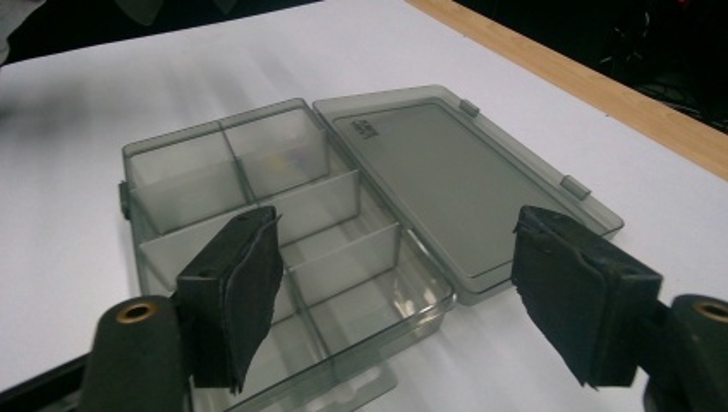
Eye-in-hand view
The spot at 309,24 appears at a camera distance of 47.4 centimetres.
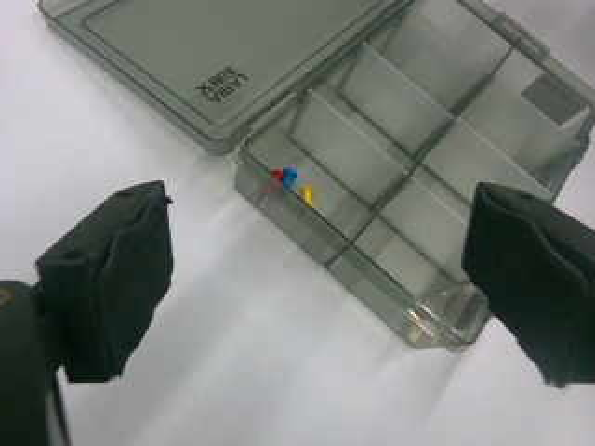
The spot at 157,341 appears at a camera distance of 17.4 centimetres.
